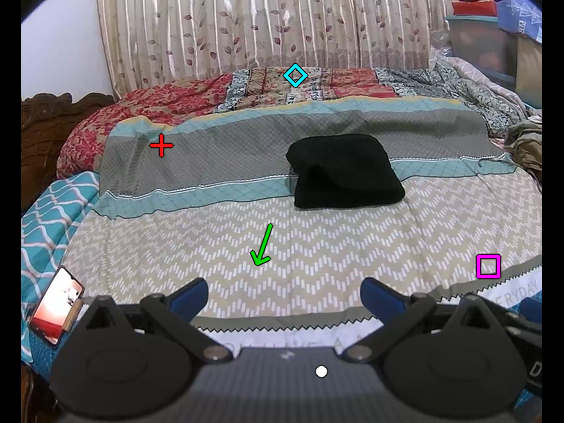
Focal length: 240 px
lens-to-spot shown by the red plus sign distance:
63.6 cm.
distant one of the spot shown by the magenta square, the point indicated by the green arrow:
The point indicated by the green arrow.
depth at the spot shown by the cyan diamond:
84.7 cm.
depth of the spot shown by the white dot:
5.2 cm.
